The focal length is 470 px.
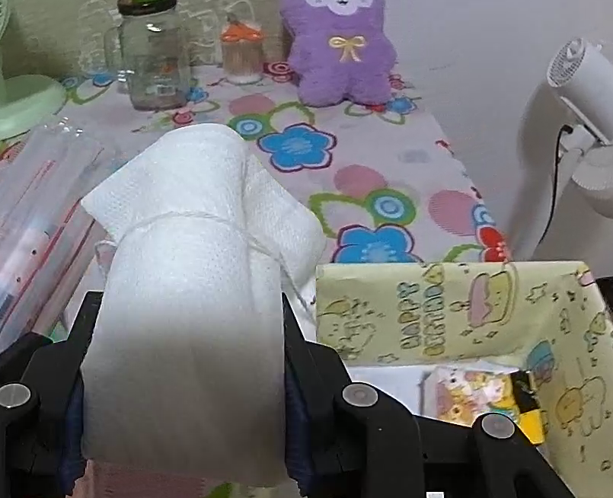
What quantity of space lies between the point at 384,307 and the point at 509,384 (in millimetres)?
104

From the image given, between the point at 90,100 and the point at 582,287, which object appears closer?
the point at 582,287

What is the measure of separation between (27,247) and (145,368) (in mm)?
66

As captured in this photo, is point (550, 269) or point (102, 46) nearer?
point (550, 269)

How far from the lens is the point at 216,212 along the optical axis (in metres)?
0.100

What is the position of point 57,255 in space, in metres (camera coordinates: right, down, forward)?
(-0.076, 0.003, 0.131)

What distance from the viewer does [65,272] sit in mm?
137

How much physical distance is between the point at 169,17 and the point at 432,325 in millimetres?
436

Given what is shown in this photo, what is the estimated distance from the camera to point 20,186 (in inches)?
4.62

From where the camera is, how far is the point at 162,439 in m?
0.082

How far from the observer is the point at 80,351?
8.6cm

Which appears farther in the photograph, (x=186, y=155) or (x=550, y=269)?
(x=550, y=269)

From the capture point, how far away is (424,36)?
2.169 ft

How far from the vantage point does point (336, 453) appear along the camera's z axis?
3.02 inches

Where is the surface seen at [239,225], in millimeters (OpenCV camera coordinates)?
(-15, -5, 103)

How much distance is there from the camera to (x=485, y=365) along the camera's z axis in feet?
0.951

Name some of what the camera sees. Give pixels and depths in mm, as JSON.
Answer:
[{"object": "yellow patterned box", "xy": [562, 314], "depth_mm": 259}]

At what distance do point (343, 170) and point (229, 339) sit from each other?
395mm
